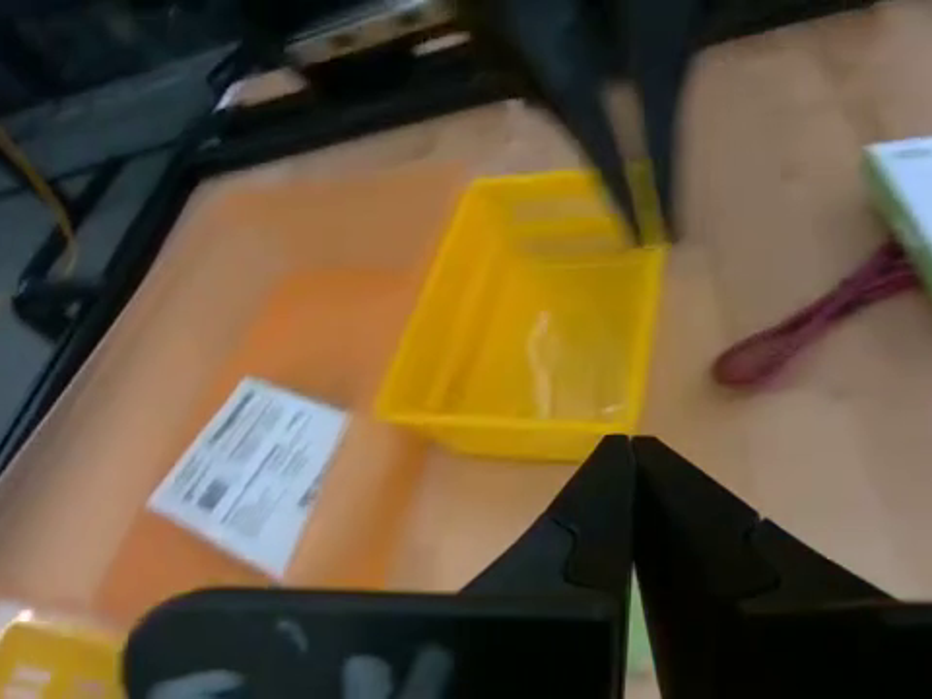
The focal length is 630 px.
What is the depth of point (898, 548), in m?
0.23
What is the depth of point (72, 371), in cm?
43.8
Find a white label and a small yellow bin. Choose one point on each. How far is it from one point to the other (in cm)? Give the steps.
White label: at (239, 488), depth ≈ 31.1 cm
Small yellow bin: at (515, 381), depth ≈ 32.1 cm
Difference across the image ≈ 14.6 cm
Depth difference = 32.1 - 31.1 = 1.0 cm
Distance = sqrt(difference across the image^2 + depth difference^2) = sqrt(14.6^2 + 1.0^2) = 14.6 cm
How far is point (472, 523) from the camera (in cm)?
28.2
